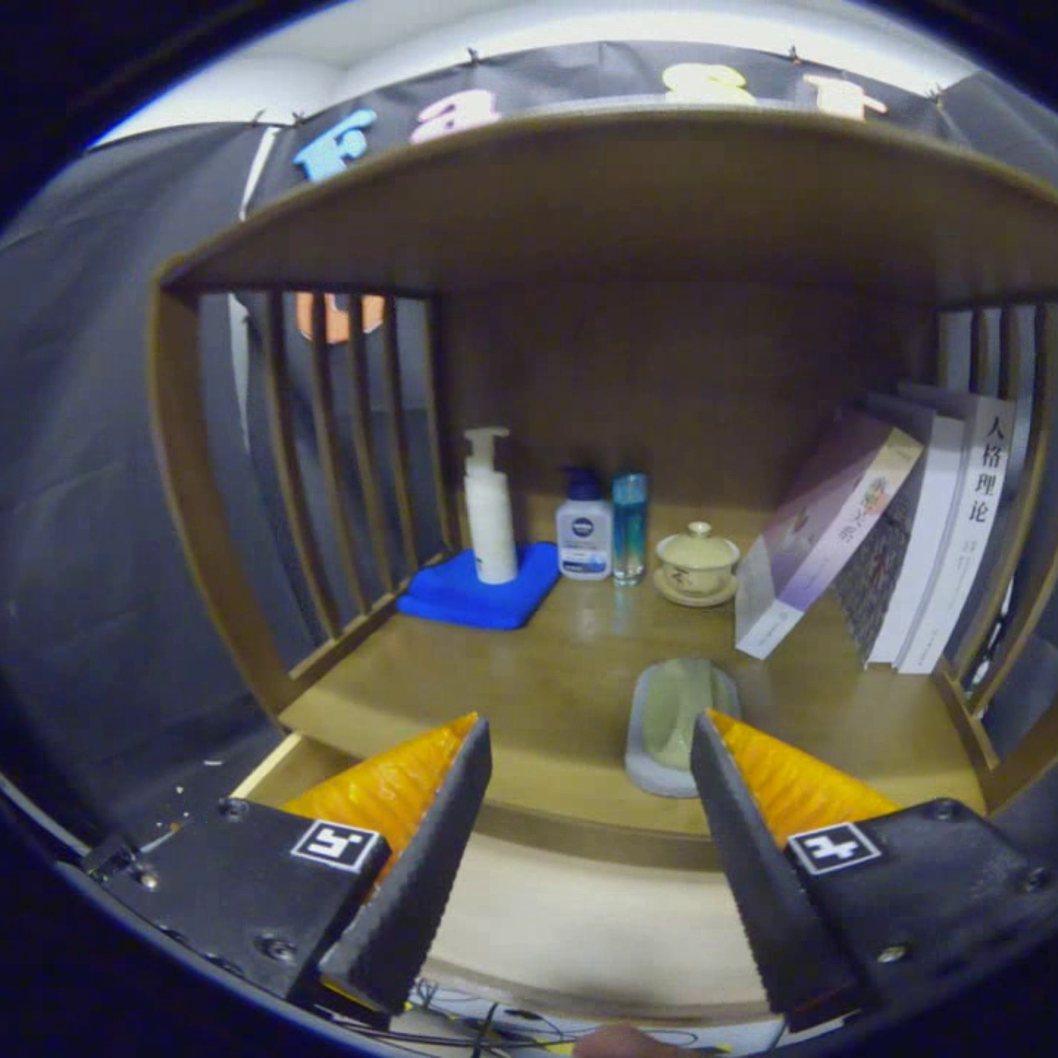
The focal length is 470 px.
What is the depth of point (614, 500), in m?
0.475
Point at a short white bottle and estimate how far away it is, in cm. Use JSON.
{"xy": [587, 512], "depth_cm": 49.1}
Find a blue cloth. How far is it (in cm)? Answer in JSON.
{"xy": [443, 597], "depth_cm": 46.1}
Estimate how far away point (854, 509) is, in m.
0.306
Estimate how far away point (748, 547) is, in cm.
50.2
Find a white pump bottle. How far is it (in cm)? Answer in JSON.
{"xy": [488, 504], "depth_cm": 46.6}
